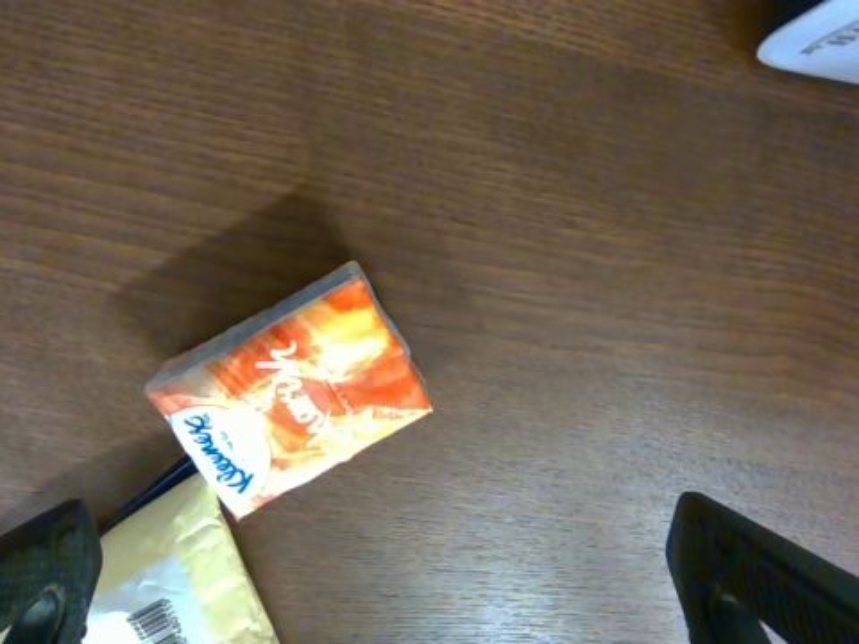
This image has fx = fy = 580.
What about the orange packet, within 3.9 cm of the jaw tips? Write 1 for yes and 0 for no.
0
